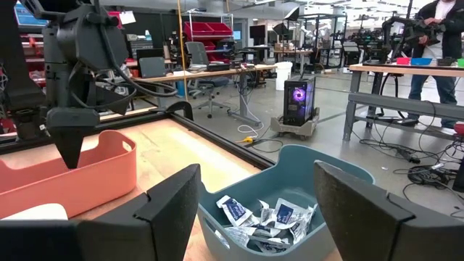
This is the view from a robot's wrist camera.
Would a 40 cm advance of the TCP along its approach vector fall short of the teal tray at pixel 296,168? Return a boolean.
False
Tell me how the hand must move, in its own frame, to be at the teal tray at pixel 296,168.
The gripper should go 92 mm to the right, 131 mm down and 237 mm forward.
